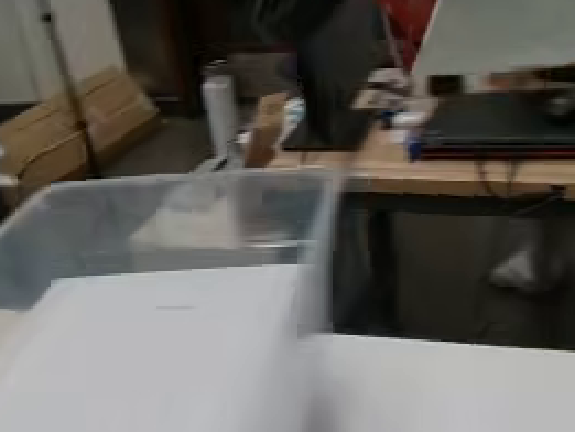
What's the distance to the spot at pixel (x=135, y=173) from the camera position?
2933mm.

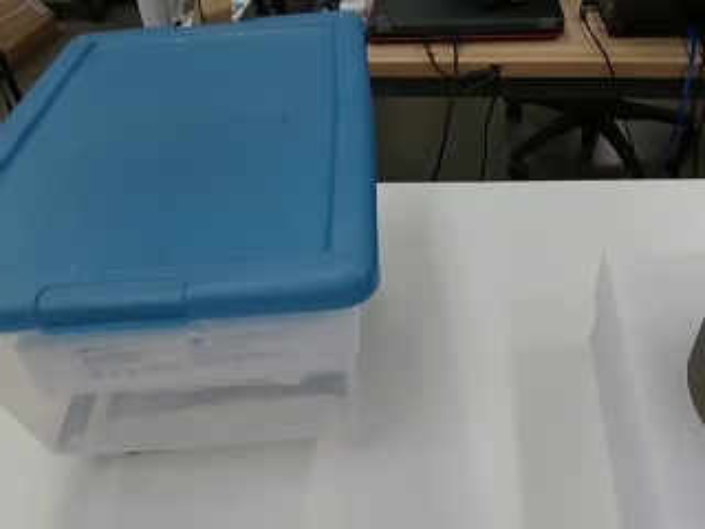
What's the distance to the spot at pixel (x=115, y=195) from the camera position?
459mm.

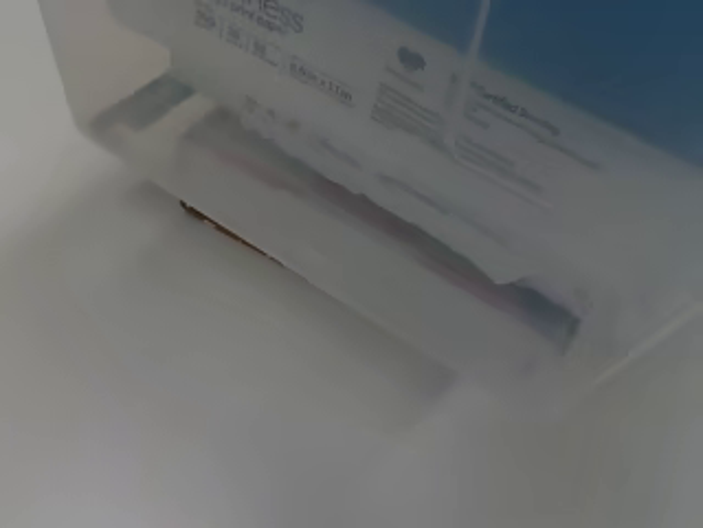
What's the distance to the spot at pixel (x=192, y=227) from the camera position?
317mm.

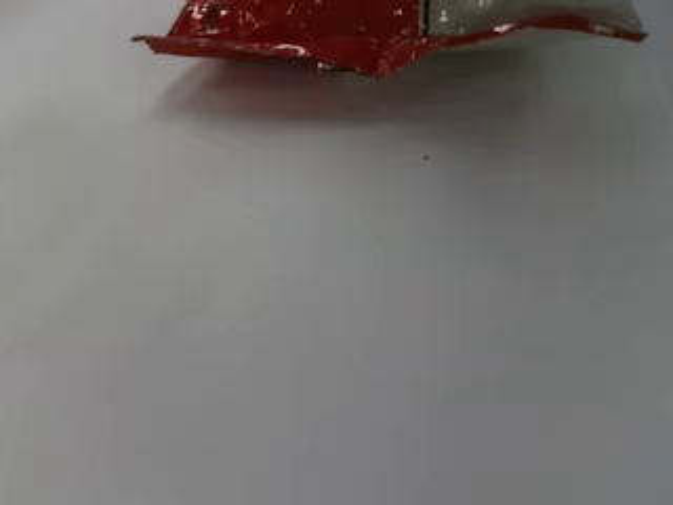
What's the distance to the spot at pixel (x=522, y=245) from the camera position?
278mm.

